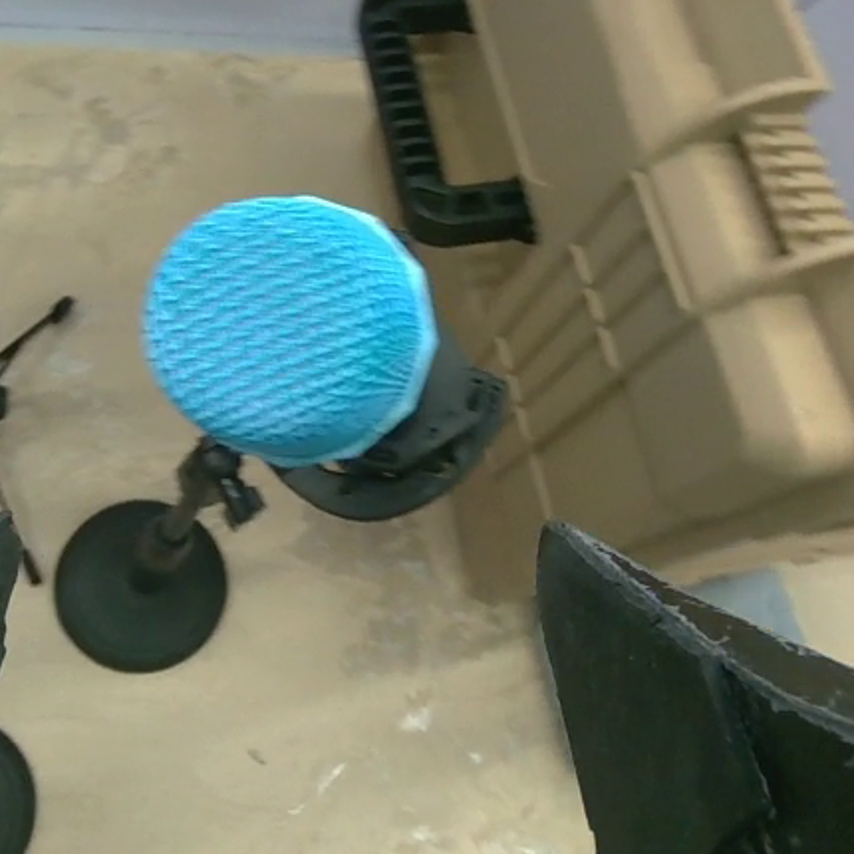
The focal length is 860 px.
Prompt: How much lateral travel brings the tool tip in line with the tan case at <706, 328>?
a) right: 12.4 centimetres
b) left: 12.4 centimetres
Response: a

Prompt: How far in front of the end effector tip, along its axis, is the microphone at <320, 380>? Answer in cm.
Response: 1.0 centimetres

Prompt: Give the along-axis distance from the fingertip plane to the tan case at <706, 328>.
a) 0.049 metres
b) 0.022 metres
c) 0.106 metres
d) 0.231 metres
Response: c

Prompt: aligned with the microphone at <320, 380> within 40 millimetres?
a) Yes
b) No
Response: a

